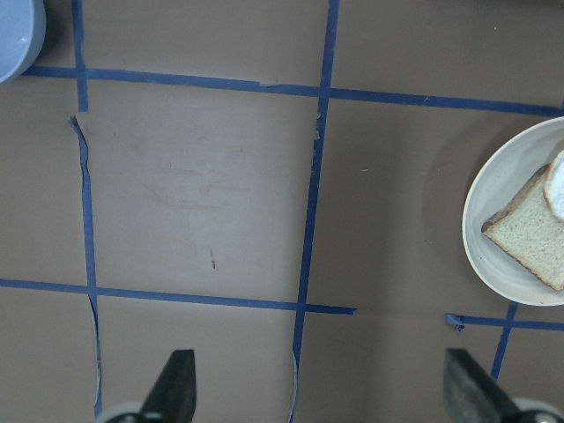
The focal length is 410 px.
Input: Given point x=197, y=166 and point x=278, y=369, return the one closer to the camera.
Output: Point x=197, y=166
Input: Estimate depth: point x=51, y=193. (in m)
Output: 0.436 m
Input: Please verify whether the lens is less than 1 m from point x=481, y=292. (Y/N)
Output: Y
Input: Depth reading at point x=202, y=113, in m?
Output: 0.410 m
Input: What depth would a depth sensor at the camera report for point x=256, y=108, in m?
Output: 0.408 m
